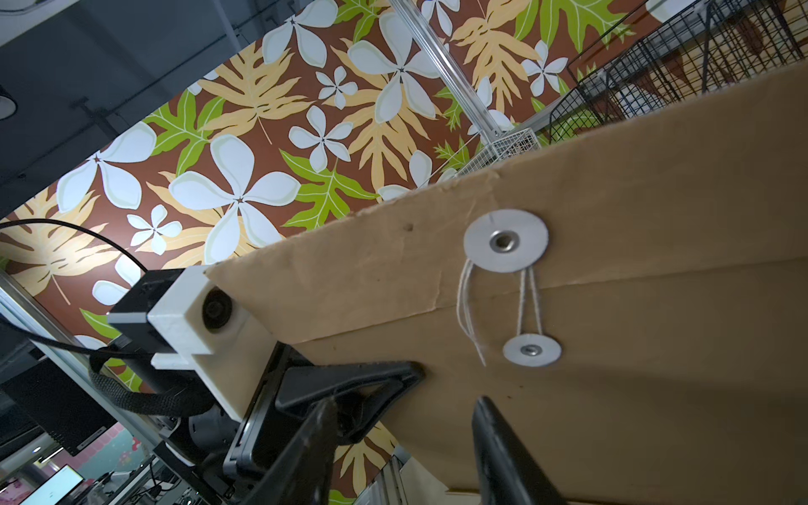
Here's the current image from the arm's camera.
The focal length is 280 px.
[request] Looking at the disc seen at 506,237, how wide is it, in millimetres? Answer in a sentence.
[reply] The physical width of the disc seen at 506,237 comes out to 25 mm.
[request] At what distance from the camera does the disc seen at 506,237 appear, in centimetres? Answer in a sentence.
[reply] The z-distance from the camera to the disc seen at 506,237 is 8.8 cm.
